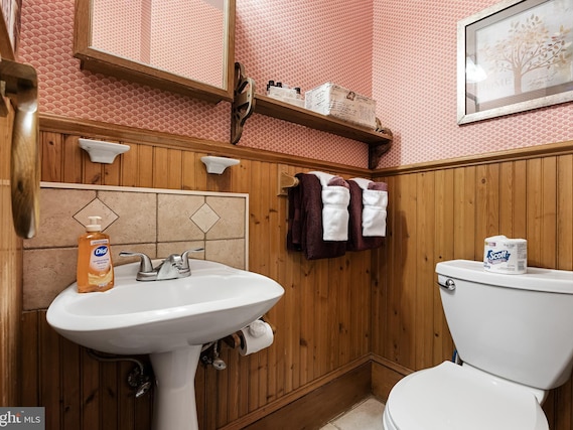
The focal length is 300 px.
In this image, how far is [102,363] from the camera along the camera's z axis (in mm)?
928

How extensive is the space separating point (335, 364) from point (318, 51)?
157cm

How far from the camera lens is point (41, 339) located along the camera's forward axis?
0.85 meters

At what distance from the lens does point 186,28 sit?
105 cm

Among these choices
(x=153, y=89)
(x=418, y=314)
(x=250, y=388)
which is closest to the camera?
(x=153, y=89)

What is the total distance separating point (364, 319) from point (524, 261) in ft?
2.82

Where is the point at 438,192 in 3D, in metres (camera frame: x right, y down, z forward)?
(0.73, -0.11, 1.42)

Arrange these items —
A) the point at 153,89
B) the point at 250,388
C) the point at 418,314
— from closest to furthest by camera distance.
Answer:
the point at 153,89
the point at 250,388
the point at 418,314

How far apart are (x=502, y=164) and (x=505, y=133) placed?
0.44 feet

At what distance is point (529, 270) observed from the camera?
1086 mm

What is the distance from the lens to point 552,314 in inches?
36.1

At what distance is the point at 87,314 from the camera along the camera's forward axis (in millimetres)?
748

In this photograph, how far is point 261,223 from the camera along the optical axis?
1.25 m

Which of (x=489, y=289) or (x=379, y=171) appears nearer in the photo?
(x=489, y=289)

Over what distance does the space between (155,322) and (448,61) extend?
161 centimetres

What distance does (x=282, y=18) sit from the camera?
1370 millimetres

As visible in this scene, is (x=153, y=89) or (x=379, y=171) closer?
(x=153, y=89)

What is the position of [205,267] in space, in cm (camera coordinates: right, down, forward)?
(-28, 18, 107)

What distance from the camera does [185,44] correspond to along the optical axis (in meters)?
1.03

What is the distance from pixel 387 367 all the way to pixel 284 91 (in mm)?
1475

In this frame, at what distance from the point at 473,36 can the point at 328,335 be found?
154cm

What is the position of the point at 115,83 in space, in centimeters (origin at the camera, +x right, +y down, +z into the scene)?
(-53, -41, 96)

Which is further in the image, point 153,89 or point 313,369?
point 313,369
